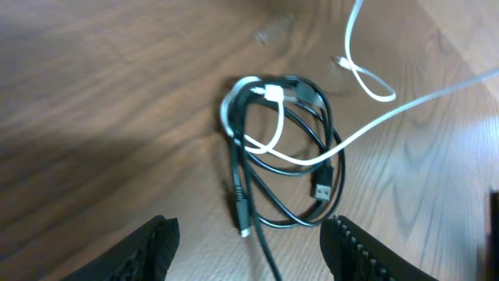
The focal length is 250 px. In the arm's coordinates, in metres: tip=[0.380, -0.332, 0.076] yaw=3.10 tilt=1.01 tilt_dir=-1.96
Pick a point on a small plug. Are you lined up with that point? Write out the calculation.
Small plug: at (323, 191)
Spot straight below the gripper: (186, 244)
Offset right in the picture ≈ 0.113 m
Offset up in the picture ≈ 0.049 m
Picture right, in the arm's axes = (cos(yaw), sin(yaw)) = (cos(3.10), sin(3.10)) = (-0.999, 0.042)
Picture up, in the arm's axes = (-sin(yaw), cos(yaw)) = (-0.042, -0.999)
Move = offset right × picture right + offset up × picture up = 0.113 × (-0.999, 0.042) + 0.049 × (-0.042, -0.999) = (-0.115, -0.044) m
Goal = tip + move = (0.380, -0.332) + (-0.115, -0.044) = (0.265, -0.376) m
Length of the move = √((-0.115)² + (-0.044)²) = 0.123 m
Lined up (within 0.02 m)? 0.123 ≥ 0.02, so no
